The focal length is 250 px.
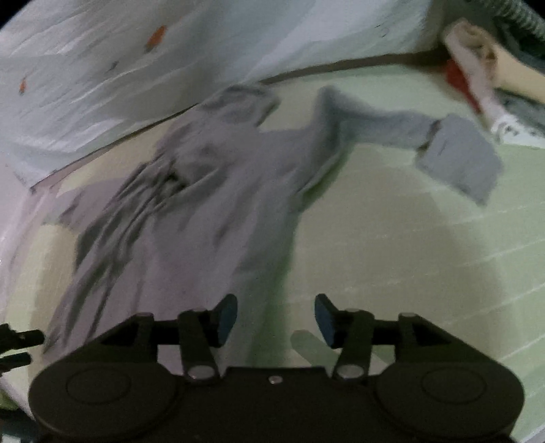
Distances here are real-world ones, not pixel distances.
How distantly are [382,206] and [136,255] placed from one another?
298 millimetres

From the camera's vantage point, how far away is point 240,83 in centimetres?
47.3

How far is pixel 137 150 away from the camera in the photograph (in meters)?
0.523

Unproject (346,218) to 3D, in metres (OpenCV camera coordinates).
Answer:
(0.072, -0.014, 0.244)

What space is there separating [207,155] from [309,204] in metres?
0.177

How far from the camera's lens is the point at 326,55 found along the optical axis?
41.9cm

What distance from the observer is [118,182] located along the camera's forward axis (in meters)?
0.448

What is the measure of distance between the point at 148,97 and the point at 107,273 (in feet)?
1.430

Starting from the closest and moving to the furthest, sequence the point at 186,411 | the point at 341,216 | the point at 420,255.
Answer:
1. the point at 186,411
2. the point at 420,255
3. the point at 341,216

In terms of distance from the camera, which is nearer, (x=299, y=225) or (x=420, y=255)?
(x=420, y=255)

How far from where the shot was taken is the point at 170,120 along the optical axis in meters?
0.555

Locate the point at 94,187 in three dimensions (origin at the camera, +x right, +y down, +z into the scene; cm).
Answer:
(-41.8, -10.6, 48.8)

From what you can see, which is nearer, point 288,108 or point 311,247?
point 311,247

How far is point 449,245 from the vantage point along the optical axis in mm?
195

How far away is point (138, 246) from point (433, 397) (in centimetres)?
33.9

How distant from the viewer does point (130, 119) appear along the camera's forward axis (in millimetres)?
543

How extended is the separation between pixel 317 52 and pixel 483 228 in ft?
1.443

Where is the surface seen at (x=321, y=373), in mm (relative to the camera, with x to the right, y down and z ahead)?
(12, 34, 55)

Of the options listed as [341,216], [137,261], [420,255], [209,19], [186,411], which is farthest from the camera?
[209,19]

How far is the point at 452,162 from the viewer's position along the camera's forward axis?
0.248 meters

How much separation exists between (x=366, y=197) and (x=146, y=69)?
53.2cm

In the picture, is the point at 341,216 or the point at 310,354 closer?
the point at 310,354

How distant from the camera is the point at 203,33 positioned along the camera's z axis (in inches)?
14.96
